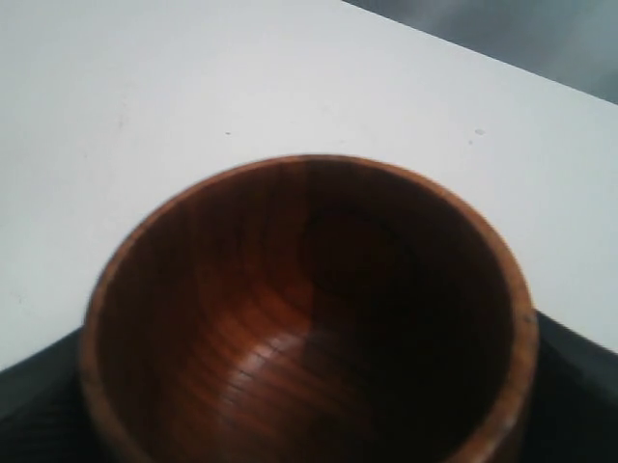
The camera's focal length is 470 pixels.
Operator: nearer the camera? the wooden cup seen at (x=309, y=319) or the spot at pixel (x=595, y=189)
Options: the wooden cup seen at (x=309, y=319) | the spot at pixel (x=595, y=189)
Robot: the wooden cup seen at (x=309, y=319)
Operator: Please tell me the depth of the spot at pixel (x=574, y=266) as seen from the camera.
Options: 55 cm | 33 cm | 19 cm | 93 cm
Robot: 19 cm
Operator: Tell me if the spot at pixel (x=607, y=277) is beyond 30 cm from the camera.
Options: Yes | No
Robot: No
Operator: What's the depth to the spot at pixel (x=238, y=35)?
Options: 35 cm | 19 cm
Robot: 35 cm
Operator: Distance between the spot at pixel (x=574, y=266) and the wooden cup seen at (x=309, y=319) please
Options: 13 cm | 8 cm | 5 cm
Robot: 13 cm
